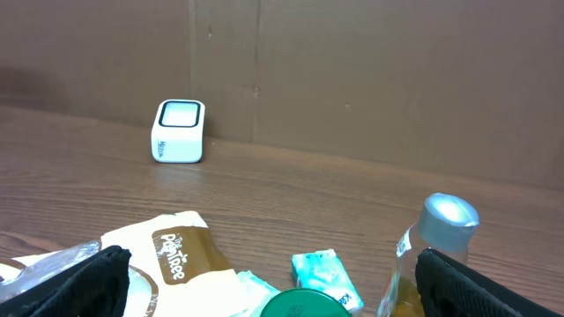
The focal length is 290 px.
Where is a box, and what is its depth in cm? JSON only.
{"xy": [179, 132], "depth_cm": 51.4}
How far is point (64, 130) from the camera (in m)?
0.627
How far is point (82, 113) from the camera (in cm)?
71.7
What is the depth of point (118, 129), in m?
0.658
